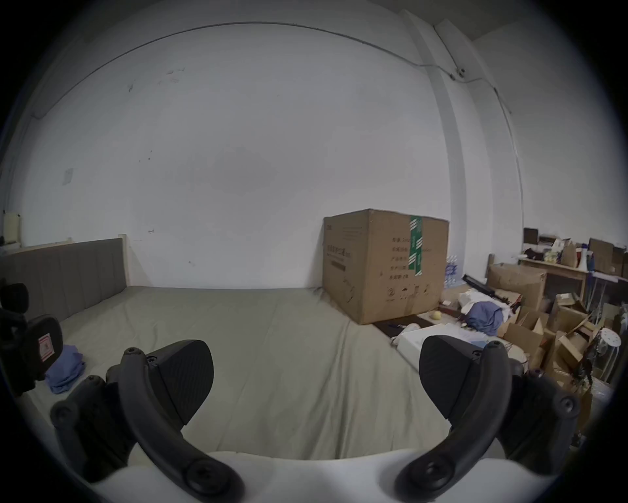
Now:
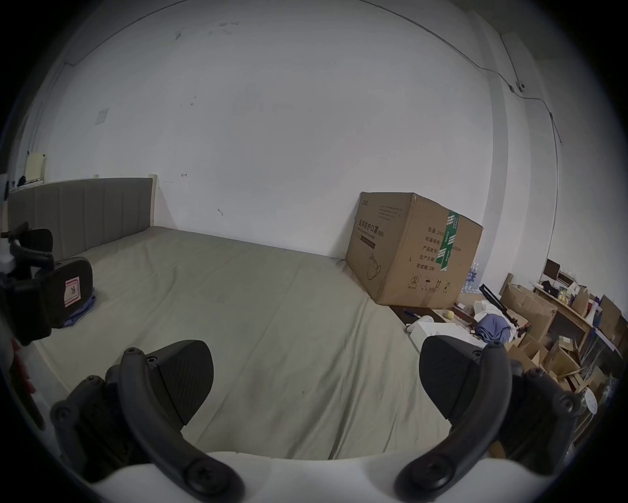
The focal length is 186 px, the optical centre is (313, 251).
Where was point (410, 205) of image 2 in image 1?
[369, 221]
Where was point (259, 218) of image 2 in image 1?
[229, 263]
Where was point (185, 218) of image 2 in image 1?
[160, 274]
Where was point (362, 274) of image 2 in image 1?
[340, 298]
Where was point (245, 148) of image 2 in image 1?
[205, 196]
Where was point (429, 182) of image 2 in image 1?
[388, 192]
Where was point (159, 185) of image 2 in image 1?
[129, 244]
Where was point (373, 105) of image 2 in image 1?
[320, 130]
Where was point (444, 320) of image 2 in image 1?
[431, 323]
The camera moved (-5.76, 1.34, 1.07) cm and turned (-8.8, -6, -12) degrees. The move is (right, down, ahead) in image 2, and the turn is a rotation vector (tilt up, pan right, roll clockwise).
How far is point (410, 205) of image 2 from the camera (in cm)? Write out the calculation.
Same point in image 1: (369, 221)
Lens distortion: too large to triangulate
Estimated depth ~ 65.7 cm
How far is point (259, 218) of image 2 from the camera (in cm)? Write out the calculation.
Same point in image 1: (229, 263)
Lens distortion: small
With the camera's turn undone = (229, 263) rotated by (8.8, 6, 12) degrees = (253, 219)
Parallax in x = 253 - 259 = -6 px, too small to triangulate
Estimated depth ~ 120.2 cm
